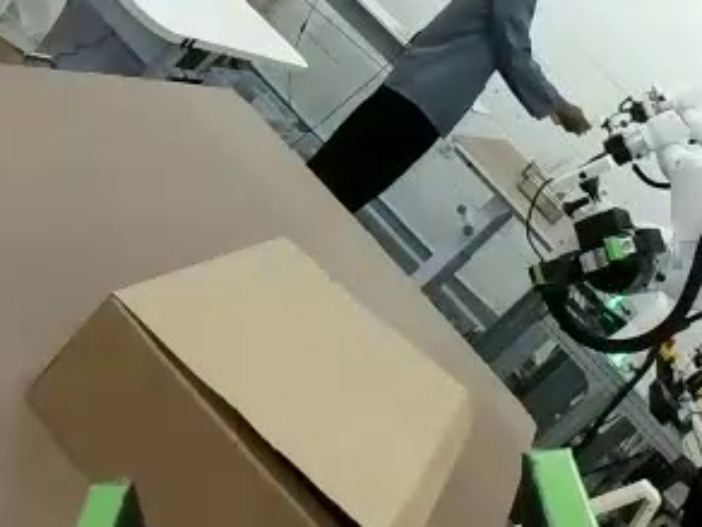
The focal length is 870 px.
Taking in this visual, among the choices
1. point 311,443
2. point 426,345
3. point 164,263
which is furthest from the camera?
point 426,345

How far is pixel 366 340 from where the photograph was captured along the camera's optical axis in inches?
23.08

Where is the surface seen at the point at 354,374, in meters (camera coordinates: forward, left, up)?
(0.535, -0.002, -0.068)

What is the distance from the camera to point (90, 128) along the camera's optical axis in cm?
71.6

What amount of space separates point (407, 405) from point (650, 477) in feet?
8.228

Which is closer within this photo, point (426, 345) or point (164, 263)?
point (164, 263)

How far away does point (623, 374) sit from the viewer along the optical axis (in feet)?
8.095

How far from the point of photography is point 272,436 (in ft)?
1.372

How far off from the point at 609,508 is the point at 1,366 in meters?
1.239

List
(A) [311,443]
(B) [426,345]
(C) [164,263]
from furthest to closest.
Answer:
(B) [426,345]
(C) [164,263]
(A) [311,443]

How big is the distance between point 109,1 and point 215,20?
25.6 centimetres

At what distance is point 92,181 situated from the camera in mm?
656

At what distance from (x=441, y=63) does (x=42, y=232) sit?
2428mm

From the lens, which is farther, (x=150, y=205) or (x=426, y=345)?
(x=426, y=345)

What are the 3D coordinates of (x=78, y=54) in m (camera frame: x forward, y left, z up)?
(2.806, 0.925, 0.711)

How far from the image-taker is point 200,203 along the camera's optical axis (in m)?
0.776

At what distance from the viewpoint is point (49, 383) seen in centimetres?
43.6

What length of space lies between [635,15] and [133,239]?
387.5cm

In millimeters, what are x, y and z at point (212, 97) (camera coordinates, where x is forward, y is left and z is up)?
(1014, 164, 197)

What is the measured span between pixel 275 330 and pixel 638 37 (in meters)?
3.950

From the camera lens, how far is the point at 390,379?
22.21 inches

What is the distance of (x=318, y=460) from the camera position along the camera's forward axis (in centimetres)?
43.1
